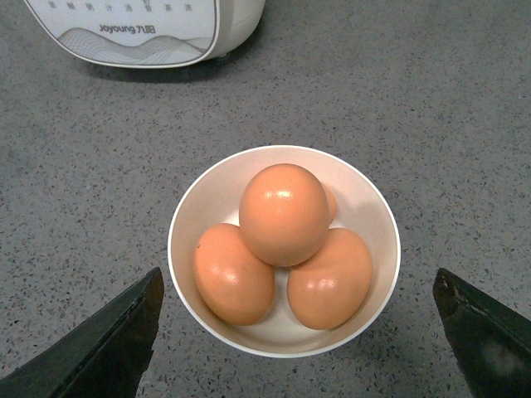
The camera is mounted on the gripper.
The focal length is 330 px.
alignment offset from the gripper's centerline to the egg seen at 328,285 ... 22 mm to the right and 42 mm down
